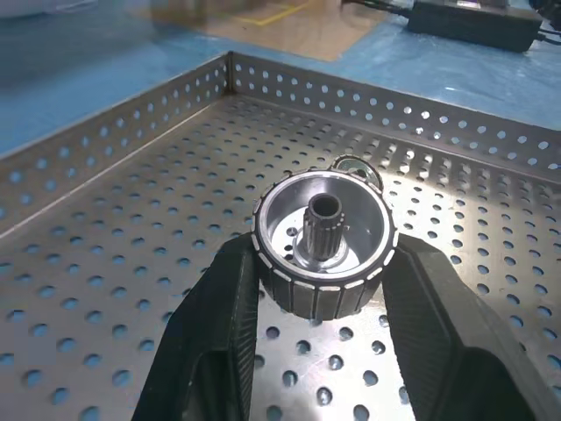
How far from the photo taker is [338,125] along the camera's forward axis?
0.301 meters

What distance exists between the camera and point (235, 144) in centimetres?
26.9

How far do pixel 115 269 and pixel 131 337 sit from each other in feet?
0.135

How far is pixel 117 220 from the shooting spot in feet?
0.652

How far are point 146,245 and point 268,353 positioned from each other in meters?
0.090

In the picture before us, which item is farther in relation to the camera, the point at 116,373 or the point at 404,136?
the point at 404,136

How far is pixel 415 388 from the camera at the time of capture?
0.244 ft

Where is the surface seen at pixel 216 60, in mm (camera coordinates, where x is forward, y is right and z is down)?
(304, -57, -135)

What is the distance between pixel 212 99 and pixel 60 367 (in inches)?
9.63

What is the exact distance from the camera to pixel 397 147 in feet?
0.919

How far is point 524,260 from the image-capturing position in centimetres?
19.4

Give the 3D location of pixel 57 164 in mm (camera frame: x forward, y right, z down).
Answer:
(206, -135, -29)

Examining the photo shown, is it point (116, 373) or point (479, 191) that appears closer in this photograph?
point (116, 373)

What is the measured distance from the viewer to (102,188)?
8.63 inches

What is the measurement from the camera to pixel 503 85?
0.401m

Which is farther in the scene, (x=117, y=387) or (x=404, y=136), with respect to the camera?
(x=404, y=136)

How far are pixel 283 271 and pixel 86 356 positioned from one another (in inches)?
4.28
